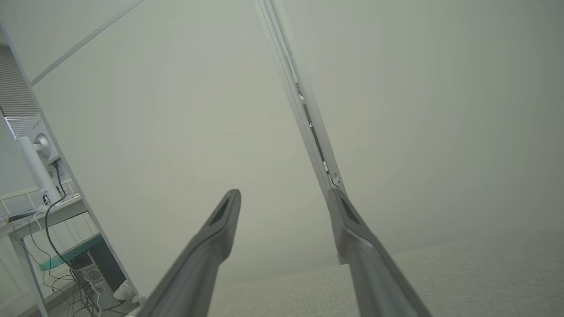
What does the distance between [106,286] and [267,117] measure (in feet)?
5.363

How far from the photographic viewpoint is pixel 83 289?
1399mm

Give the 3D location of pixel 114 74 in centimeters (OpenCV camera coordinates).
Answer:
(-60.2, -31.3, 77.7)

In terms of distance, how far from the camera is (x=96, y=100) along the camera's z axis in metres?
0.819

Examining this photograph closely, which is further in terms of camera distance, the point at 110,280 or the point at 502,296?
the point at 110,280

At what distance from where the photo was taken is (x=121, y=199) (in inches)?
35.19

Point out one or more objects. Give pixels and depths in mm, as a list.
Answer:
- monitor (37,141): 1038 mm
- desk (40,215): 973 mm
- post (308,123): 683 mm

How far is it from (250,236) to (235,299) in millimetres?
322

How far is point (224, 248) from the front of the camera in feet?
0.270

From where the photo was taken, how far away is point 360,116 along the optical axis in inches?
25.30

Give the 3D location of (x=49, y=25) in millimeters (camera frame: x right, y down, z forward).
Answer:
(-878, -516, 773)

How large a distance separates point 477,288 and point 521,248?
12.7 centimetres

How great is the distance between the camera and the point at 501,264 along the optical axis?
0.318 m

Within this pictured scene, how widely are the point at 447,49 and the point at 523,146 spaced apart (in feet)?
1.093

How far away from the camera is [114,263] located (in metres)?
1.499

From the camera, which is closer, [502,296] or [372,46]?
[502,296]

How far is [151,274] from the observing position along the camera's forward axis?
0.946 m

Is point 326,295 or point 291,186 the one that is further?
point 291,186
